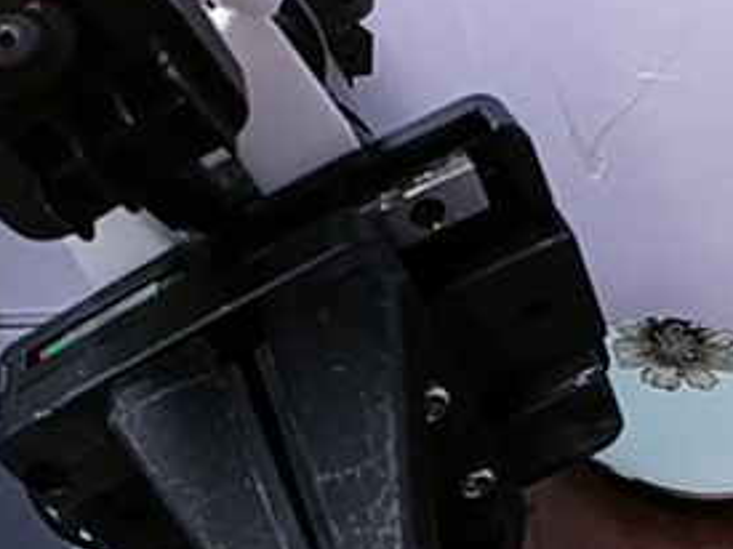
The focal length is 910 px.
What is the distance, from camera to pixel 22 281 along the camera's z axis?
28.05 inches

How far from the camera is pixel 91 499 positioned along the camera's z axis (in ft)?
0.490

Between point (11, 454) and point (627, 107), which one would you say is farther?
point (627, 107)

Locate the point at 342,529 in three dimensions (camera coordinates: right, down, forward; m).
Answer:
(-0.003, 0.031, 0.107)

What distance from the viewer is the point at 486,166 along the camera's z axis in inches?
5.66

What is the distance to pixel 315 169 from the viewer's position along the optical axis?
0.148 meters

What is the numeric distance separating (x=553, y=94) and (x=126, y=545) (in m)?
0.536

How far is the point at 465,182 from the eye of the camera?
0.143m

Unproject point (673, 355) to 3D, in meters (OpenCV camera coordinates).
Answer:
(0.229, 0.058, 0.648)

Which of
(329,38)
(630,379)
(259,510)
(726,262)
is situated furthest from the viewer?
(726,262)

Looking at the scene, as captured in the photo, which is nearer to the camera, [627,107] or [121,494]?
[121,494]

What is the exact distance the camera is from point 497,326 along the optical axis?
151 millimetres

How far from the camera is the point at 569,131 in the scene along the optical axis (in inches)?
25.44

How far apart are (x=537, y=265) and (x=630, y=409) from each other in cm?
49.3

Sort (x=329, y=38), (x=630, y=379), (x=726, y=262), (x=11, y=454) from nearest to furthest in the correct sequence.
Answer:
(x=11, y=454)
(x=329, y=38)
(x=630, y=379)
(x=726, y=262)

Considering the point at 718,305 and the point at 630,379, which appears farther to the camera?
the point at 718,305

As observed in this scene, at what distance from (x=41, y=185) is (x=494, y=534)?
89mm

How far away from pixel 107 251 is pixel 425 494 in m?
0.072

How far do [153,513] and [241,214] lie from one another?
57mm

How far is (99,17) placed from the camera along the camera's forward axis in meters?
0.089

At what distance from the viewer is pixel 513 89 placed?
634 millimetres

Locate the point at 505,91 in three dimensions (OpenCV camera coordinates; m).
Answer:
(0.097, -0.132, 0.636)

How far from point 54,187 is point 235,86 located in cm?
2.5
